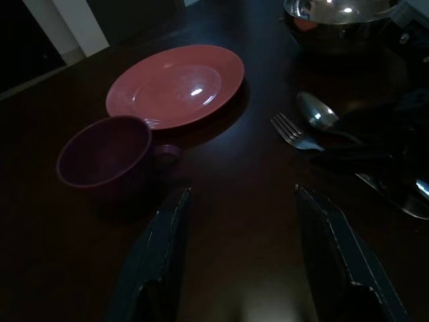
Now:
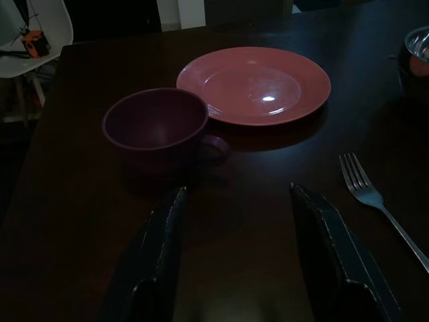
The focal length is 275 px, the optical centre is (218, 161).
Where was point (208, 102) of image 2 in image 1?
[144, 117]
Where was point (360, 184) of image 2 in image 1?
[294, 135]
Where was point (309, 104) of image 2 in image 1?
[231, 85]
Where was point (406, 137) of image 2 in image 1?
[315, 83]
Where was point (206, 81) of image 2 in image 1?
[133, 99]
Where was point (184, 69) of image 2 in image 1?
[108, 95]
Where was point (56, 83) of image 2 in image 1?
out of view
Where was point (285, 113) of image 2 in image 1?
[214, 100]
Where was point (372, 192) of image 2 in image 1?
[306, 138]
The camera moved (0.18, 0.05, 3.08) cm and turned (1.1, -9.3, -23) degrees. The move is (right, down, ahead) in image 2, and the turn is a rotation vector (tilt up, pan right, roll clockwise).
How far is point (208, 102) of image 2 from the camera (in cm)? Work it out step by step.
Same point in image 1: (144, 117)
Lens distortion: small
Without the rotation = (144, 117) rotated by (-1.1, 9.3, 23) degrees = (210, 107)
Disparity in y = 107 − 102 = 5 px, too small to triangulate
Depth ≈ 38.2 cm
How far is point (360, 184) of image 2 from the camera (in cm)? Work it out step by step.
Same point in image 1: (294, 135)
Lens distortion: small
Without the rotation = (294, 135) rotated by (-1.1, 9.3, 23) degrees = (347, 182)
Disparity in x = 347 − 360 = -13 px
Pixels from centre = 347 − 218 = 129 px
Depth = (focal length × move right − pixels from centre × move ahead) / disparity = (275 × 0.18 − 129 × 3.08) / (-13) = (49.5 − 397.32) / (-13) = -347.82 / (-13) = 26.8 cm
